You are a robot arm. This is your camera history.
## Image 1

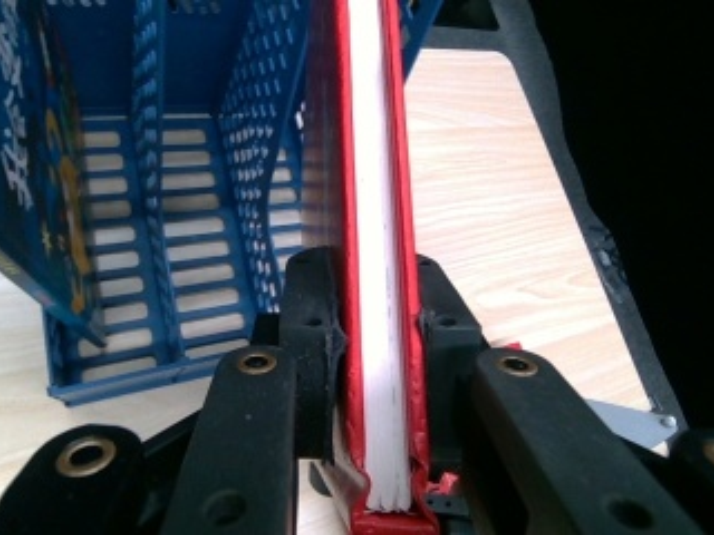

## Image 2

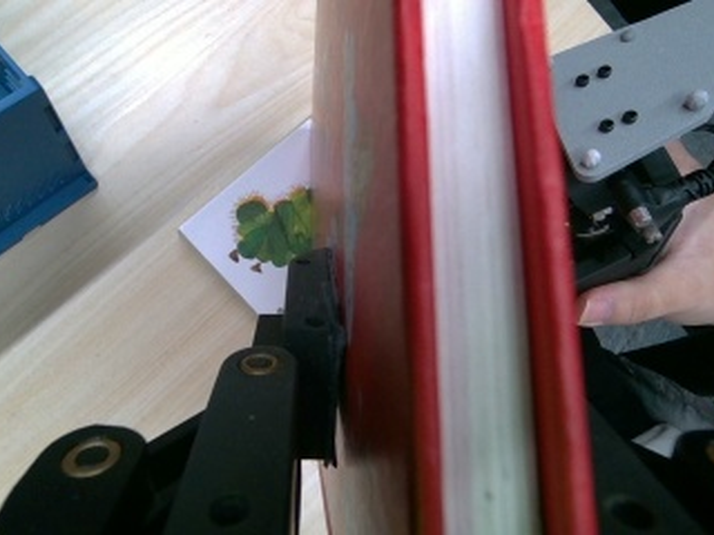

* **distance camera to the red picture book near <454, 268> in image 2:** 0.047 metres
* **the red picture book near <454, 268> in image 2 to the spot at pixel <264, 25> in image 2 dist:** 0.312 metres
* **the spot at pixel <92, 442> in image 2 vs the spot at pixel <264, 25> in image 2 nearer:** the spot at pixel <92, 442> in image 2
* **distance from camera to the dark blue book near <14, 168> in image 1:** 0.178 metres
